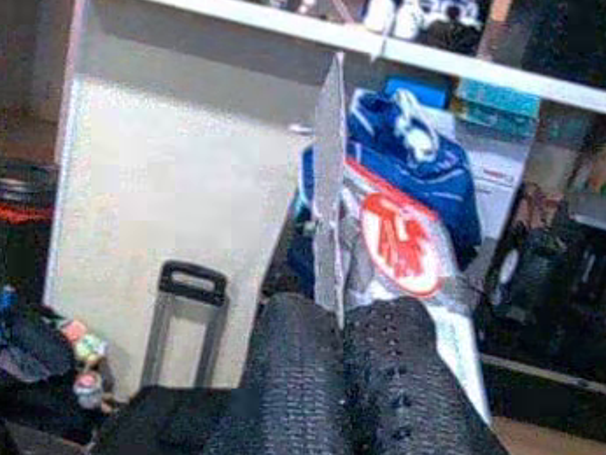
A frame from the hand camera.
Which one's further back, the spot at column 582, row 224 or the spot at column 515, row 102? Reply in plain English.
Of the spot at column 582, row 224 and the spot at column 515, row 102, the camera is farther from the spot at column 515, row 102.
The spot at column 598, row 32 closer than the spot at column 83, row 177? (yes/no)
Yes
how far away is the spot at column 585, row 49 from the camera in this shot
Reply in plain English.
Judging by eye, the spot at column 585, row 49 is 116.7 cm from the camera.
Based on this photo, what's the distance between the spot at column 582, row 224 and the spot at column 515, row 102? Reply in plain English.
The vector from the spot at column 582, row 224 to the spot at column 515, row 102 has a length of 31.1 cm.
What's the distance to the spot at column 472, row 30 from the camera position? Reply in plain English.
Judging by eye, the spot at column 472, row 30 is 127.7 cm from the camera.
I'd like the distance from the camera to the spot at column 268, row 13. Reply in plain English.
From the viewpoint of this photo, the spot at column 268, row 13 is 121.7 cm away.
